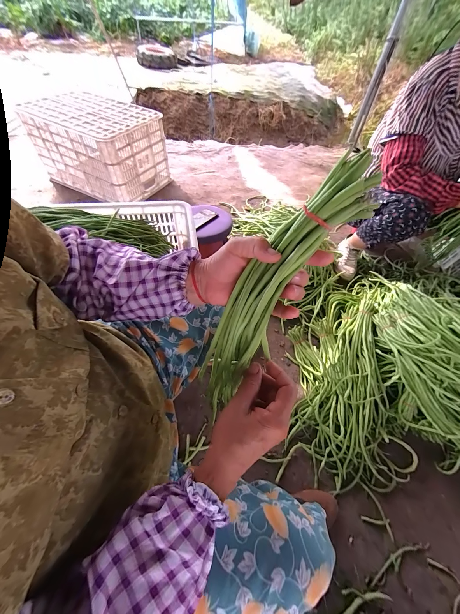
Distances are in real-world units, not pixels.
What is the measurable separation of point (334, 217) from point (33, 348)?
11.57 inches

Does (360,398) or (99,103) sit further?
(99,103)

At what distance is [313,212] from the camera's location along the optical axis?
0.721ft

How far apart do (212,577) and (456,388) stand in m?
0.71

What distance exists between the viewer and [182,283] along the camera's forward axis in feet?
0.95

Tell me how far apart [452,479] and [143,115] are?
1.81 metres

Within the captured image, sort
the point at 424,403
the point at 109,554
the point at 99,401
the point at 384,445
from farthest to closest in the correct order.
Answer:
1. the point at 384,445
2. the point at 424,403
3. the point at 99,401
4. the point at 109,554

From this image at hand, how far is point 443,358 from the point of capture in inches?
24.04

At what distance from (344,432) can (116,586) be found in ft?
2.21

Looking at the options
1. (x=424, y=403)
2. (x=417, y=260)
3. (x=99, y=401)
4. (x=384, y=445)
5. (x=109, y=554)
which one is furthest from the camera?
(x=417, y=260)

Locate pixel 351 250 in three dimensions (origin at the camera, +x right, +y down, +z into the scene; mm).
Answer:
(549, -254, 1053)

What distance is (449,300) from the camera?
727 millimetres

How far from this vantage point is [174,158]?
1.54m

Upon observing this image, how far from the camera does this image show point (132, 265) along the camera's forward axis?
0.29 meters

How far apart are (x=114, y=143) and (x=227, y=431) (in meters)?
1.19

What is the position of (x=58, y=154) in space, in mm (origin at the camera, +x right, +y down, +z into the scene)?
(-826, -733, 1121)

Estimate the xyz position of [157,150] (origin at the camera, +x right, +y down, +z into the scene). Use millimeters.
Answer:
(-376, -814, 1215)

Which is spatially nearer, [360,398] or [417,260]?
[360,398]

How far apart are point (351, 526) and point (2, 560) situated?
2.526ft

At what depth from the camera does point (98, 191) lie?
1.20m

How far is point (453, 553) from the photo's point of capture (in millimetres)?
594

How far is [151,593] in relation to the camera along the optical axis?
0.618 feet

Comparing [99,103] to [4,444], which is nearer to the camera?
[4,444]
